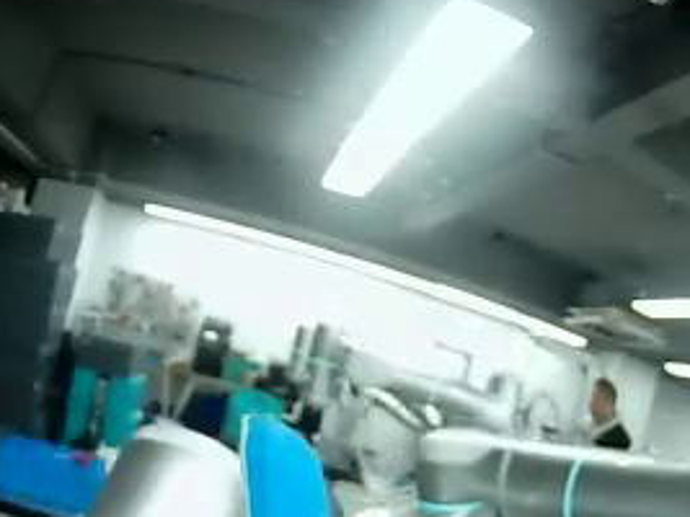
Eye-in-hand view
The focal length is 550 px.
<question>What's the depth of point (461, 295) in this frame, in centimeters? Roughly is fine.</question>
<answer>It's about 526 centimeters away.</answer>
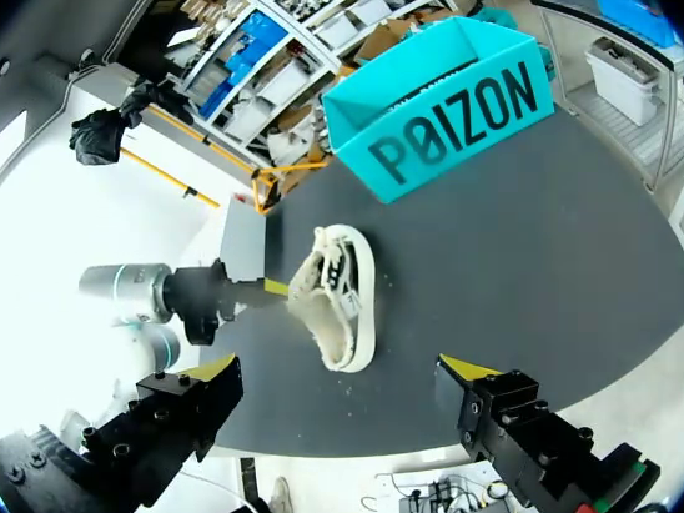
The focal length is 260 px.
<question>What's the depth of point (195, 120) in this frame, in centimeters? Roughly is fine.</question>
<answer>It's about 193 centimeters away.</answer>
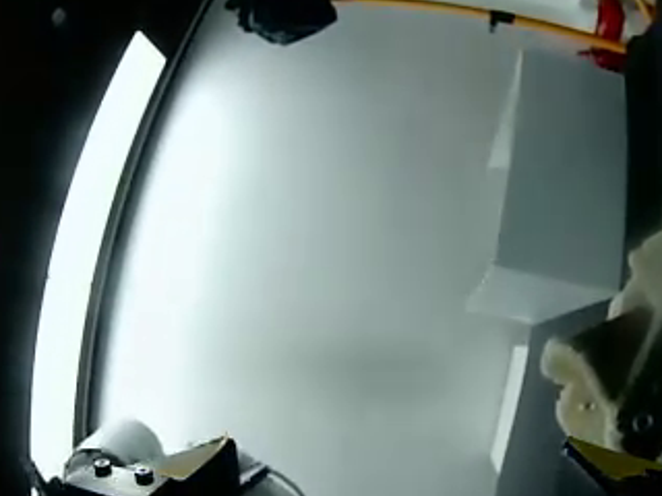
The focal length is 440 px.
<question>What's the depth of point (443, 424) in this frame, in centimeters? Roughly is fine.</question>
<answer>It's about 147 centimeters away.</answer>
